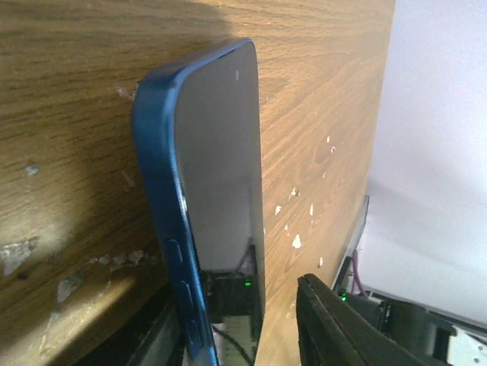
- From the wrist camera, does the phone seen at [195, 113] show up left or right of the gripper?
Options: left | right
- left
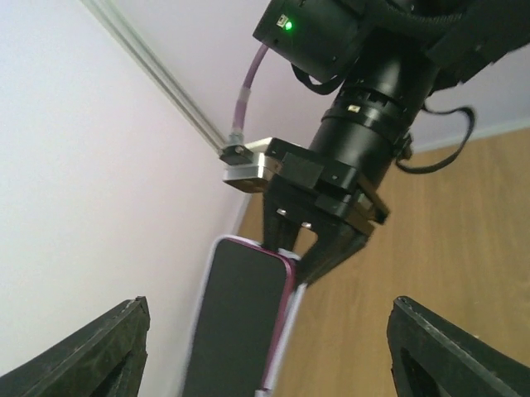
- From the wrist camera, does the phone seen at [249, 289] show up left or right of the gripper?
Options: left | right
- left
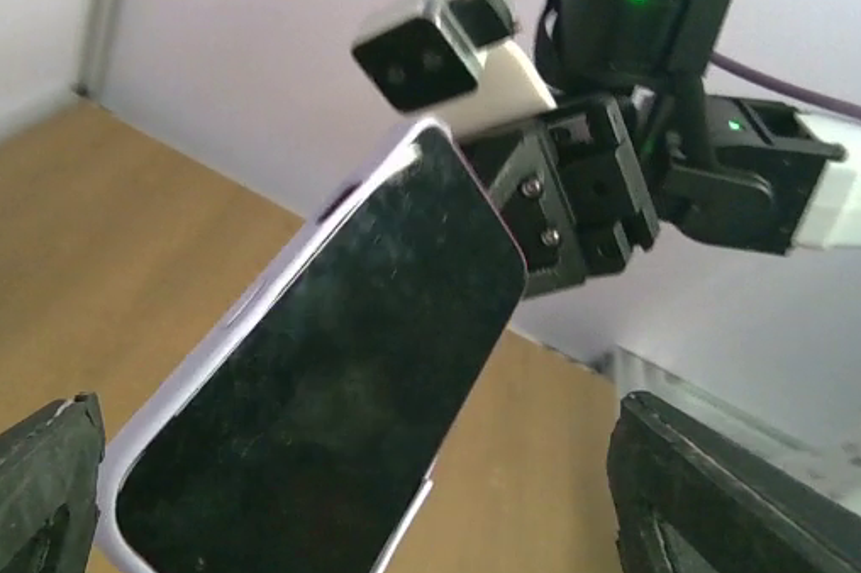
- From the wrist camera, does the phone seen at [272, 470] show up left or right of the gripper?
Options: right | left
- left
